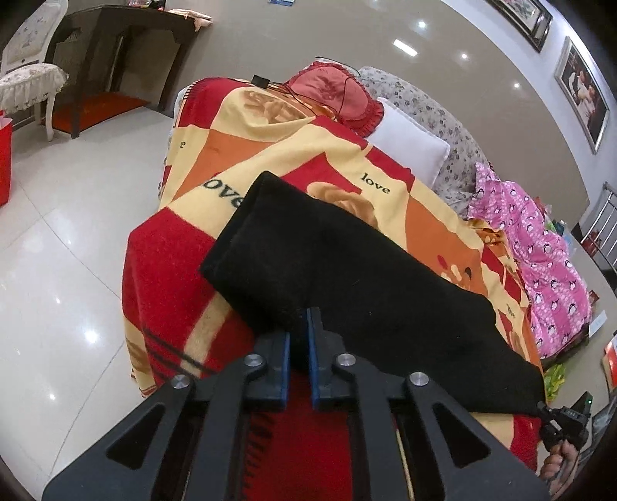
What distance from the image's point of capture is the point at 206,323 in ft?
0.372

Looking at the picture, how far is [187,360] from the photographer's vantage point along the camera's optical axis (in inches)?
3.95

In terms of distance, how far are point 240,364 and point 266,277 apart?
50mm

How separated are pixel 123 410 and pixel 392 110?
53.85 inches

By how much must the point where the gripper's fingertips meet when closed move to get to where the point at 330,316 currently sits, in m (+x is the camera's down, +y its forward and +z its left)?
(0.003, 0.006, -0.020)

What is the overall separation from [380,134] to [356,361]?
96.5cm

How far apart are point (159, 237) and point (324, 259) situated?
0.353ft

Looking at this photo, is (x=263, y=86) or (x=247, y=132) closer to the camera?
(x=247, y=132)

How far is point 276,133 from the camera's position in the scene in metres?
0.455

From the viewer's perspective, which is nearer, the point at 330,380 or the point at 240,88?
the point at 330,380

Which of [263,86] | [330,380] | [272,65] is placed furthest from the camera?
[272,65]

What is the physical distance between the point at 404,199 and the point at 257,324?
362 mm

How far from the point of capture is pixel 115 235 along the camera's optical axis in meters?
0.653

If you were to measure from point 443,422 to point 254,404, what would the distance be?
0.060 metres

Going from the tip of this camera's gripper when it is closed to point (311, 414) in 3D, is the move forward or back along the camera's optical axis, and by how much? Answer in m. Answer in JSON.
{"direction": "back", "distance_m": 0.027}

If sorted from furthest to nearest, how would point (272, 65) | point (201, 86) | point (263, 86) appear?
1. point (272, 65)
2. point (263, 86)
3. point (201, 86)

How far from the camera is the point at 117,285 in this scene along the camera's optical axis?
55.7 centimetres

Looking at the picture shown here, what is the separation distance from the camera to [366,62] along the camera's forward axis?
0.972 meters

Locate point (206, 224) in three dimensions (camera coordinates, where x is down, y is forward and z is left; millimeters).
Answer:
(-20, 156, 62)

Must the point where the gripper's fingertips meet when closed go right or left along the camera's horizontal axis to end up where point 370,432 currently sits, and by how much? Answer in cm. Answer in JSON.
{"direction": "right", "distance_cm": 1.8}

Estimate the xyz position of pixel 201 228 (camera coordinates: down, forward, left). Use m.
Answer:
(-0.016, 0.151, 0.064)

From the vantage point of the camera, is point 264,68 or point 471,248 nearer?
point 471,248

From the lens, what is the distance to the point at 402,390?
0.064m

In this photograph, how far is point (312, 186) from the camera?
0.892 ft

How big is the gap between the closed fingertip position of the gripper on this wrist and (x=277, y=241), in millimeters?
43

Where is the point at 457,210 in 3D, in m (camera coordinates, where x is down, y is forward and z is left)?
(-0.203, 0.956, -0.781)

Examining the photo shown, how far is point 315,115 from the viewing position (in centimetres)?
73.6
